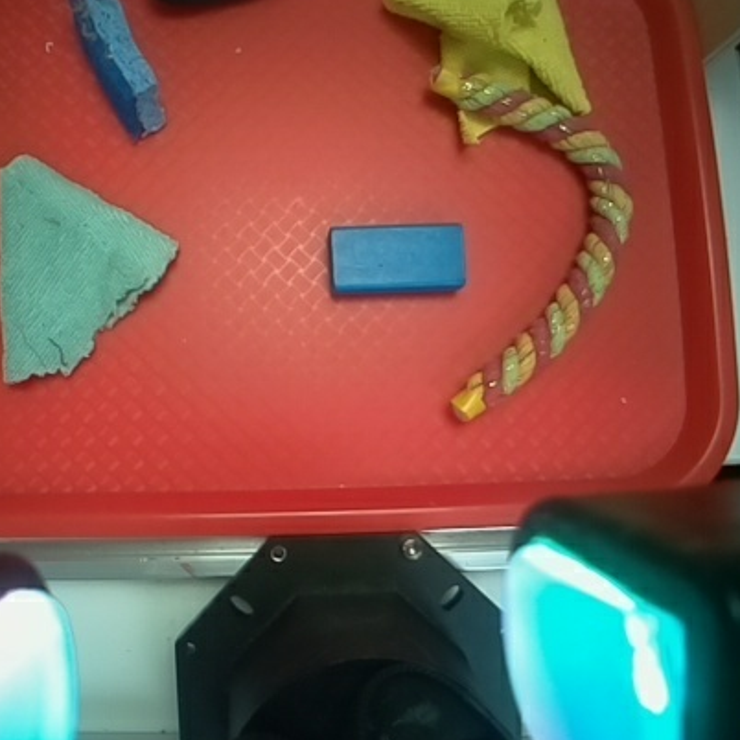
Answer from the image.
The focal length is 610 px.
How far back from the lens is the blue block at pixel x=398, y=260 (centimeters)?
27.7cm

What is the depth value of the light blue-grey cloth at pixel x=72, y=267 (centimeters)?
28.8cm

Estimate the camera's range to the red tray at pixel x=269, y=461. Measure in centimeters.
28.8cm

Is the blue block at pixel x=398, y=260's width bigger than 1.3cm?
yes

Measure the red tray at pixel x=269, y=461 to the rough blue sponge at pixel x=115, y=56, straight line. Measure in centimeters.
19.9cm

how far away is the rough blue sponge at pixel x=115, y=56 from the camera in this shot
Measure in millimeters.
269mm

